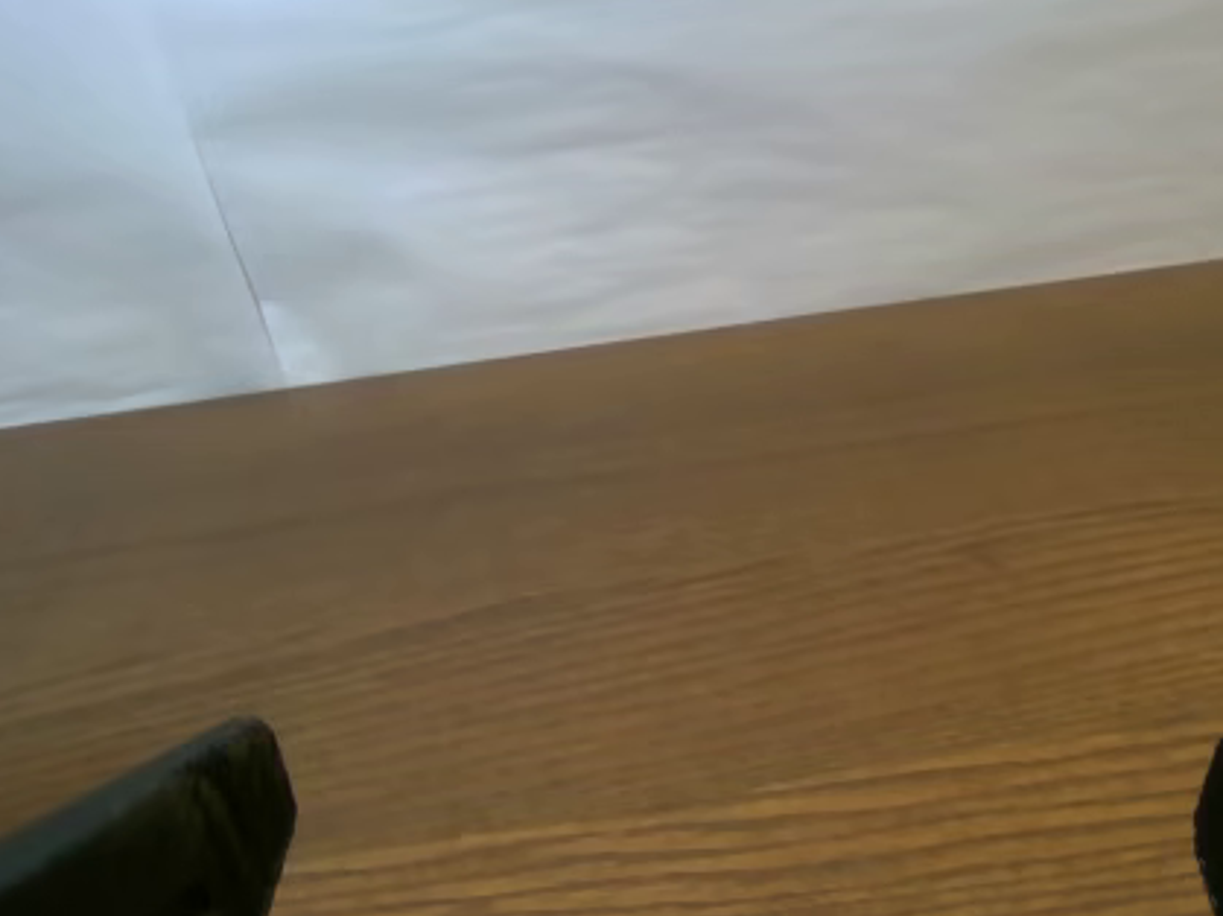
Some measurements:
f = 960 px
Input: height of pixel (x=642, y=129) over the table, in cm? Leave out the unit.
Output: 13.4
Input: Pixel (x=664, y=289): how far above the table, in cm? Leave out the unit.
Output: 3.3
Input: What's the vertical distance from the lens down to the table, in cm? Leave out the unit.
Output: 25.4
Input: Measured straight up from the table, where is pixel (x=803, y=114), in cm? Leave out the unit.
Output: 13.1
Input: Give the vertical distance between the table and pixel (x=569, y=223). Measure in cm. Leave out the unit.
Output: 8.3
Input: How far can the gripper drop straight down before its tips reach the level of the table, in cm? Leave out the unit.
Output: 17.5
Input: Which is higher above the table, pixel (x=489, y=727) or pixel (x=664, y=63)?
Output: pixel (x=664, y=63)
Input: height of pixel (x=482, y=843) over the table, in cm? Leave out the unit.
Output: 0.0
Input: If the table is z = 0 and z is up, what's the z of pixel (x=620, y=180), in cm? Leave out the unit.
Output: 10.6
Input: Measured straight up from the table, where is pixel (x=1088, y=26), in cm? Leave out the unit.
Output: 16.1
